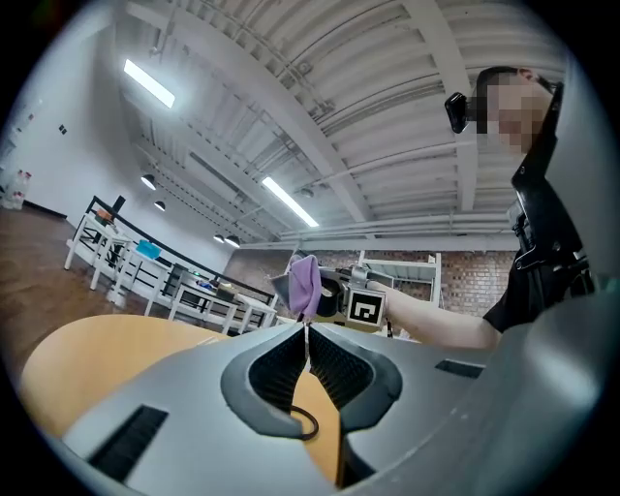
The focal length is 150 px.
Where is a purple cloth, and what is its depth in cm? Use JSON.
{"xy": [304, 276], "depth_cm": 27.0}
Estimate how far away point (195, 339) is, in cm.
50.9
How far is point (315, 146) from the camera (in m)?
1.469
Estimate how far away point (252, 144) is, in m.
2.016
